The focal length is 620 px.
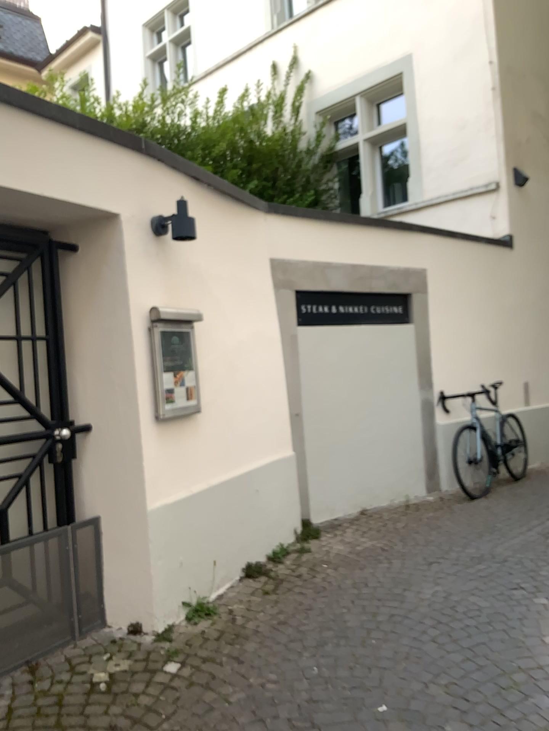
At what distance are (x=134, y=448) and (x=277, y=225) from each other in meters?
2.32

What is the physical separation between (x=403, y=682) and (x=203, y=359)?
2.00 meters

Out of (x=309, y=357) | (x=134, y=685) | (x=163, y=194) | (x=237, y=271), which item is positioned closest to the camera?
(x=134, y=685)

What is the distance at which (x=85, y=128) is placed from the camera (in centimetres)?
293

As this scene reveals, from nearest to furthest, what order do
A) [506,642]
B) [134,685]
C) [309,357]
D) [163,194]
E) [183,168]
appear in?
[134,685]
[506,642]
[163,194]
[183,168]
[309,357]

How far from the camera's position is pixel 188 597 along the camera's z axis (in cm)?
330

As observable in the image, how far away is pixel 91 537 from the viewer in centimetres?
316

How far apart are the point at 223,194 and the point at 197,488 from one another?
195 cm

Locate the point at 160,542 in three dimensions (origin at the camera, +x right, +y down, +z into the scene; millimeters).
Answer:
(-583, 905, 3109)

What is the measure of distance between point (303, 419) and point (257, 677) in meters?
2.44

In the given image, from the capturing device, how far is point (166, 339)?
327cm

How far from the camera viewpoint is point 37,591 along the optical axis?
2.93 m

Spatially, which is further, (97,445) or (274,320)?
(274,320)

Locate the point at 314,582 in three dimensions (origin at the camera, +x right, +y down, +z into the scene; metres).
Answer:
(0.23, 1.31, 3.67)

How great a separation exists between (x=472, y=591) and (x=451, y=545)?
772 millimetres

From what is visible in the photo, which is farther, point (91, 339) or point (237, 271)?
point (237, 271)

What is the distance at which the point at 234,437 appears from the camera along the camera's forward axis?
3947 millimetres

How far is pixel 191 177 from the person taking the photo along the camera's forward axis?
3783mm

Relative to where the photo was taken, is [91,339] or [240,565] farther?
[240,565]

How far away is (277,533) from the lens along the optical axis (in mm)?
4359

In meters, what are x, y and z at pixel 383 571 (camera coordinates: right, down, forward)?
(0.66, 1.28, 3.78)

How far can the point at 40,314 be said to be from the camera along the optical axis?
3.13 metres

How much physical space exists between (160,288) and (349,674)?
208cm
